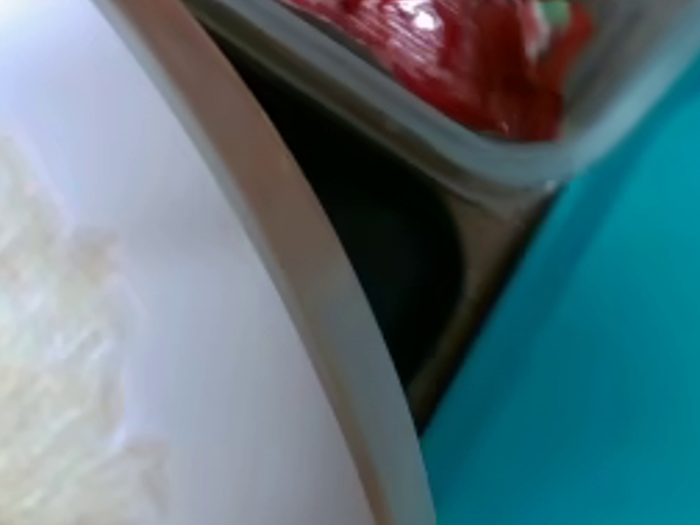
The picture puts the surface at column 515, row 509 at a depth of 24 centimetres.
Of the two, the surface at column 54, row 437 and the surface at column 434, row 70, the one nearest the camera is the surface at column 54, row 437.
Measured point to point, the surface at column 434, row 70 and the surface at column 54, row 437 are 14 centimetres apart.
Between the surface at column 484, row 234 and the surface at column 93, row 265, the distance is 15 centimetres.
Looking through the camera, the surface at column 90, row 154 is about 10 centimetres away.
Of the surface at column 93, row 265 and the surface at column 429, row 134, the one with the larger depth is the surface at column 429, row 134.
The distance from the camera to the surface at column 484, row 234 is 24 centimetres.
